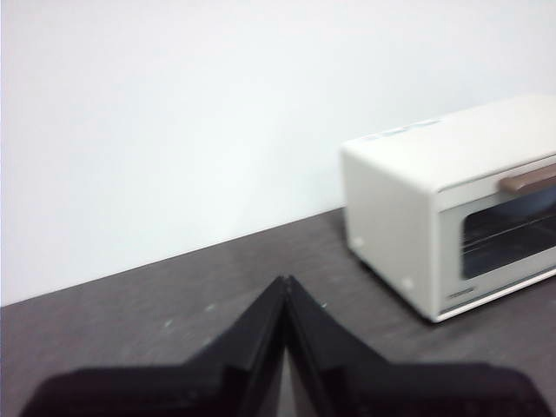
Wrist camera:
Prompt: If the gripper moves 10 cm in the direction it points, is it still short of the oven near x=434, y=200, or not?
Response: yes

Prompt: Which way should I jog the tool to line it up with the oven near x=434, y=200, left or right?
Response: Right for the oven near x=434, y=200.

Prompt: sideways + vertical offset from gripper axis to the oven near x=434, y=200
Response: You'd move 15.3 cm right and 6.2 cm down.

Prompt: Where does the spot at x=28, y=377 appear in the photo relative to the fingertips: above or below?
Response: The spot at x=28, y=377 appears below the fingertips in the photo.

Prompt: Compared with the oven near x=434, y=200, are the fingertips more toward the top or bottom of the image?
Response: The fingertips are nearer the bottom of the image than the oven near x=434, y=200.

